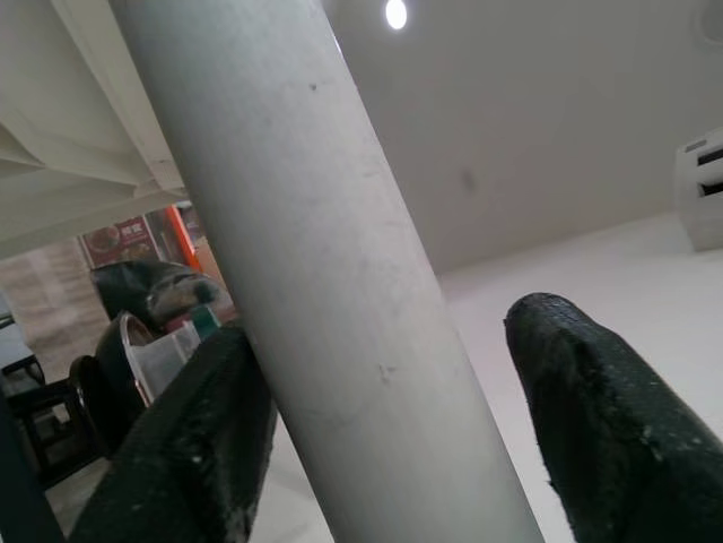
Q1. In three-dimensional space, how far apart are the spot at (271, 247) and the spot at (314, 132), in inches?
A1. 0.7

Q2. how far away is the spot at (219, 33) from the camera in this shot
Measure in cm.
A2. 6.6

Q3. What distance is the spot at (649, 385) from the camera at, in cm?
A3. 6.5

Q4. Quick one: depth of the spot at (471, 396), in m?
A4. 0.076

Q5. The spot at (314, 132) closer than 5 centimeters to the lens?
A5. no

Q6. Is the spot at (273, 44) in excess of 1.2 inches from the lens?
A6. yes

